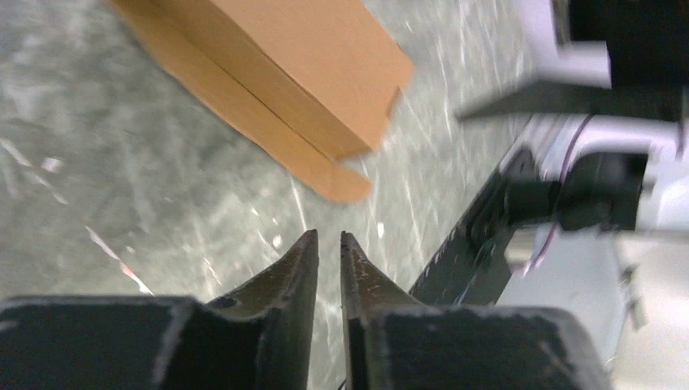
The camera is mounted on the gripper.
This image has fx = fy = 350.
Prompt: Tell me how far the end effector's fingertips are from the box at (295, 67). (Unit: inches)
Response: 5.0 in

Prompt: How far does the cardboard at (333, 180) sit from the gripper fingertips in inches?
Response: 5.8 in

